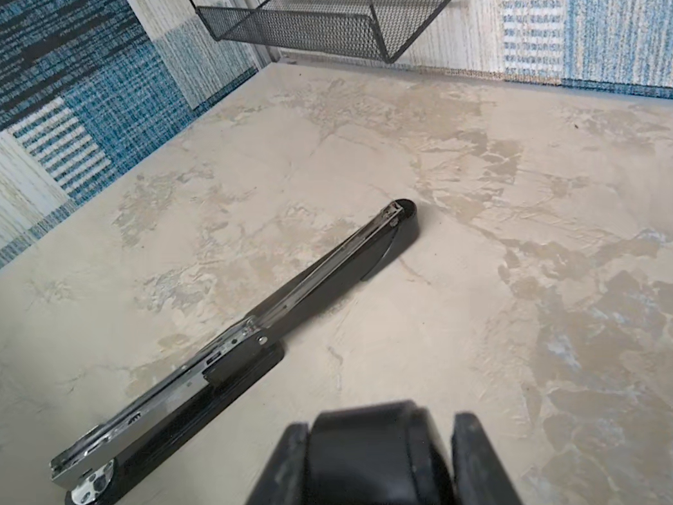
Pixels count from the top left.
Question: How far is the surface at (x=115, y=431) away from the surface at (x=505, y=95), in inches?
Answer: 16.6

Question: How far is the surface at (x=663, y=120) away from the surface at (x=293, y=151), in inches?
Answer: 14.2

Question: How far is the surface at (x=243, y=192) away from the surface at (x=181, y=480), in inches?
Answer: 10.4

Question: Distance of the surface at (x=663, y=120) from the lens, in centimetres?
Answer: 32.7

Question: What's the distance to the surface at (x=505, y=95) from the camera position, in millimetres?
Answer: 424

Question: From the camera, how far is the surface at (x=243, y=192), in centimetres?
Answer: 47.6

